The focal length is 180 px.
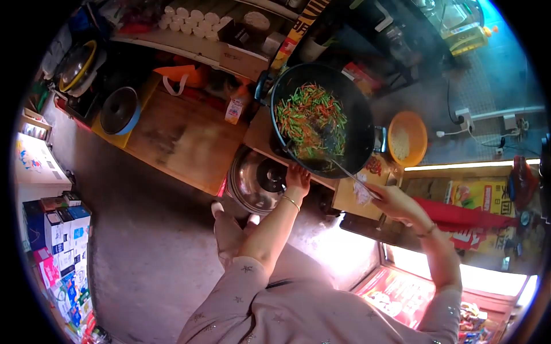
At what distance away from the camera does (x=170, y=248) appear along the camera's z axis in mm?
1117

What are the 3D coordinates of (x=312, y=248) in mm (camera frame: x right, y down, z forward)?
(254, 637, 1525)

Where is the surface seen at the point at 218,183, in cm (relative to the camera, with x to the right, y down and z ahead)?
(-30.9, 1.8, 77.6)

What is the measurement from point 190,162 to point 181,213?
2.109 ft

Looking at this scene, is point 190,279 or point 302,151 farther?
point 190,279

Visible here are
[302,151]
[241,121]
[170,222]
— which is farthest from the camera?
[170,222]

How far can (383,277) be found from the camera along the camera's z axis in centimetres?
158.7

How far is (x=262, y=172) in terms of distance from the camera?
30.35 inches

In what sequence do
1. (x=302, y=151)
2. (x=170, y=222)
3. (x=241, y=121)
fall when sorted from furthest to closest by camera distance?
(x=170, y=222) → (x=241, y=121) → (x=302, y=151)

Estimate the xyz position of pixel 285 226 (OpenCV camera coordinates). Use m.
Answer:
(0.000, 0.108, 0.398)

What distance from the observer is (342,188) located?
2.606ft

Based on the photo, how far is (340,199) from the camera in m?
0.81

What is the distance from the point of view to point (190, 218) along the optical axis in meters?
1.17

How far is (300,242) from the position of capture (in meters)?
1.48

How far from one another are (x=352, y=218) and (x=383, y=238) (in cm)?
44.4

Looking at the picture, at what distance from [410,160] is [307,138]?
72.0 cm

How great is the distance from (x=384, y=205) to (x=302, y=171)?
0.32m

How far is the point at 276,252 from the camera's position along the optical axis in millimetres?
354

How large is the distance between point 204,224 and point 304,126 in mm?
1049

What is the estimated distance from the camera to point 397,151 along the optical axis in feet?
2.65

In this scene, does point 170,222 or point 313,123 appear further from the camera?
point 170,222

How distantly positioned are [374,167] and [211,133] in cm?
79.2
